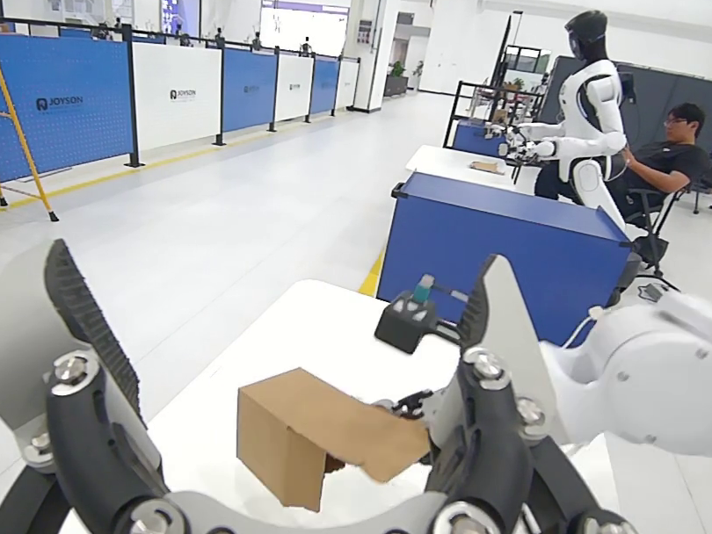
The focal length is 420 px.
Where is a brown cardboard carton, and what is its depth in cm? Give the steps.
Location: (301, 429)
Opposite edges: (295, 506), (345, 394)
Size in pixels = sqrt((345 - 295)^2 + (506 - 394)^2) = 123 px
True size ≈ 10.8 cm
Distance = focal length * true size / size in pixels = 420 * 10.8 / 123 = 36.9 cm
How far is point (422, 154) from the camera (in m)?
2.690
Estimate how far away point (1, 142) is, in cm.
265.8
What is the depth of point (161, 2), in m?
6.268
